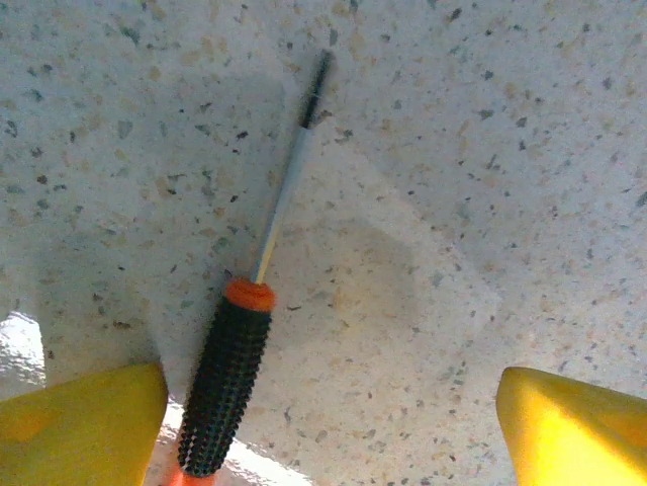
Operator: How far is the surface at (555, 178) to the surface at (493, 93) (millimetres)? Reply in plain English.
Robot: The distance separating the surface at (555, 178) and the surface at (493, 93) is roughly 31 mm.
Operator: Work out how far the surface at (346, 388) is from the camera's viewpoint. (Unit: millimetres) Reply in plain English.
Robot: The picture puts the surface at (346, 388) at a depth of 107 mm.
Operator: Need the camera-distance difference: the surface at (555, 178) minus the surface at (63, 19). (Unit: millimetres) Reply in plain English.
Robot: The surface at (555, 178) is more remote from the camera than the surface at (63, 19) by 36 mm.
